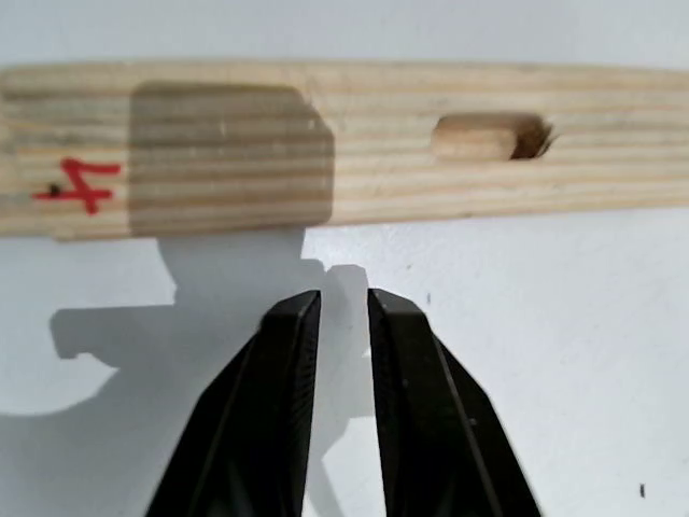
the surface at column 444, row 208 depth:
4.3 inches
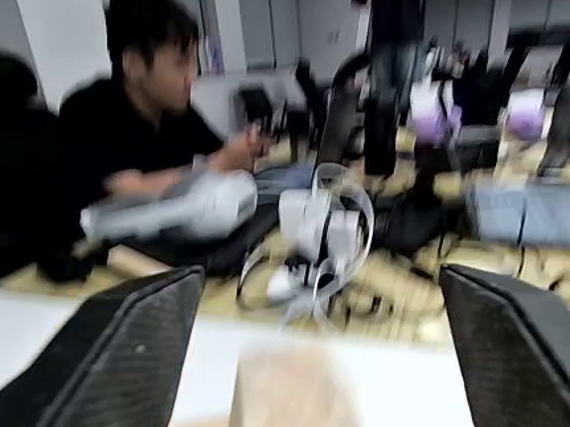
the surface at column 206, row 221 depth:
25.0 inches
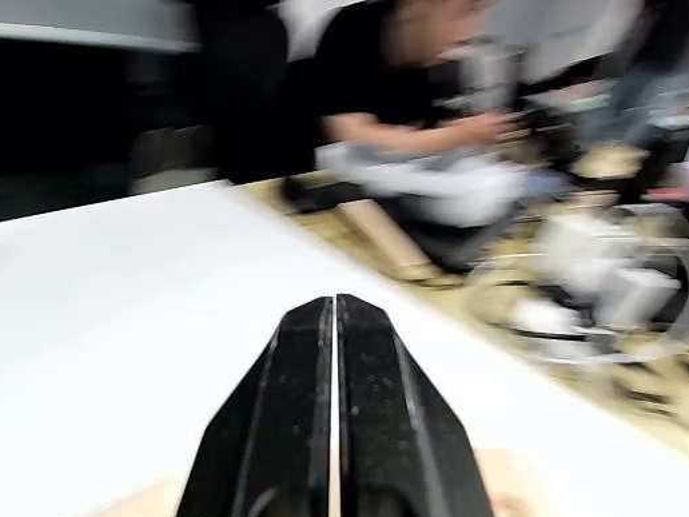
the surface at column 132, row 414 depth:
10.1 inches
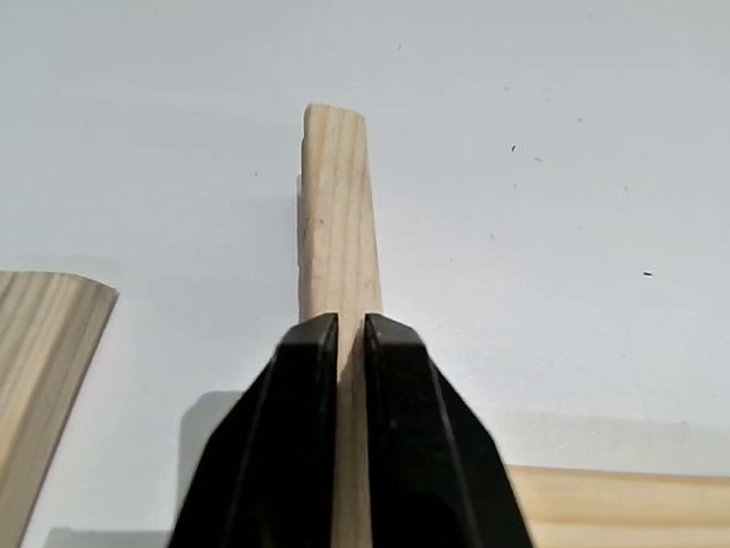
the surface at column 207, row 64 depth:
6.6 inches
